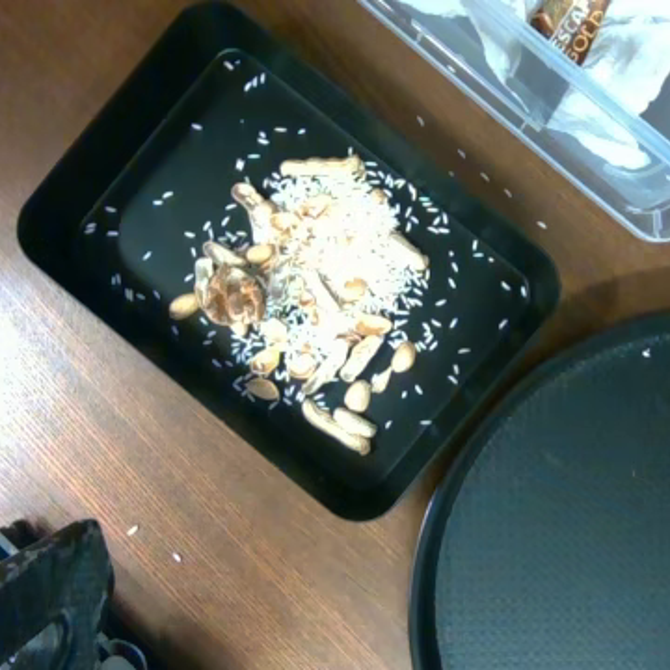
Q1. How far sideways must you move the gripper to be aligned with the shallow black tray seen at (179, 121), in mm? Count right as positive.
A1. -145

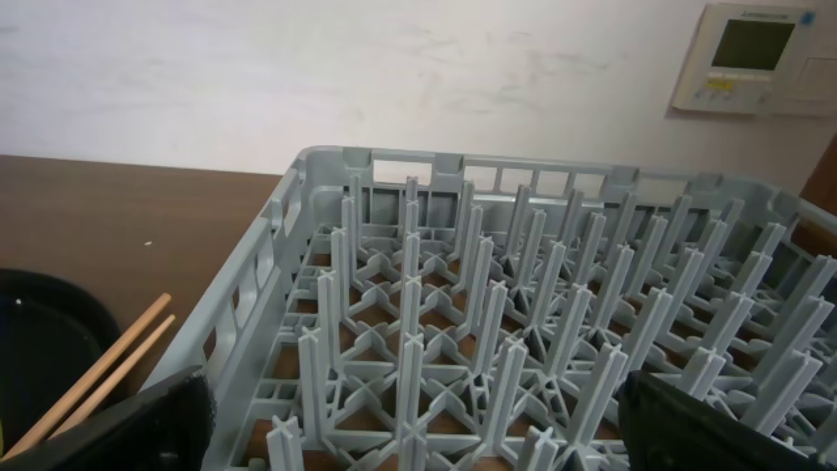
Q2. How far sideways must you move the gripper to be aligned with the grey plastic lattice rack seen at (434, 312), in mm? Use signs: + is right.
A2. 16

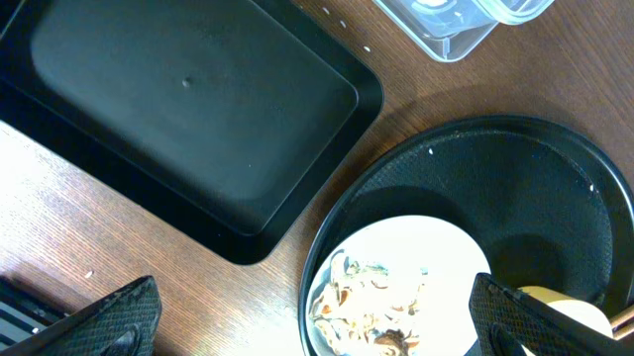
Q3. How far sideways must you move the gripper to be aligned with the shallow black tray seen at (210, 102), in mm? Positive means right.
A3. -90

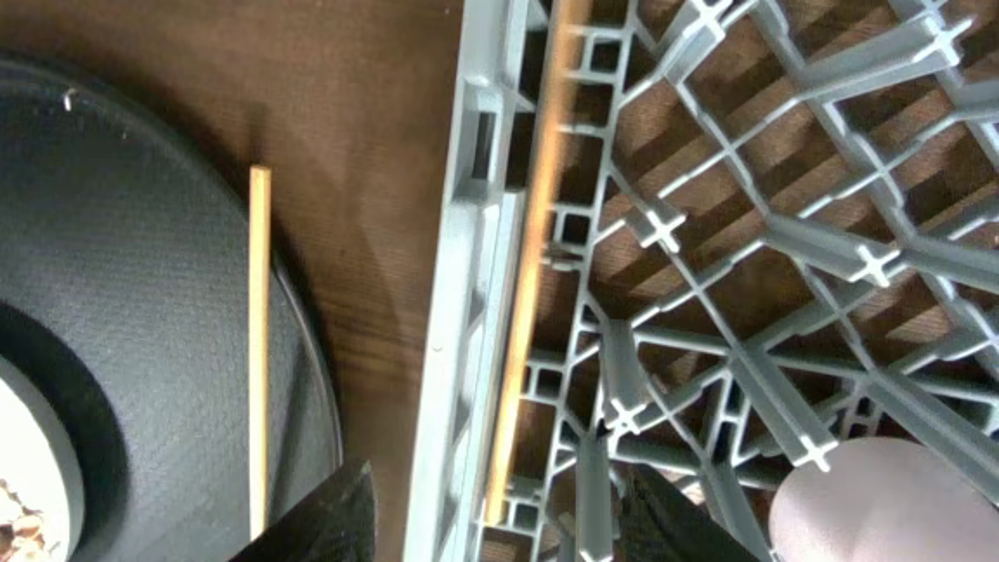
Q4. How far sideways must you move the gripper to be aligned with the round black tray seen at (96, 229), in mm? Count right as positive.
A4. -204

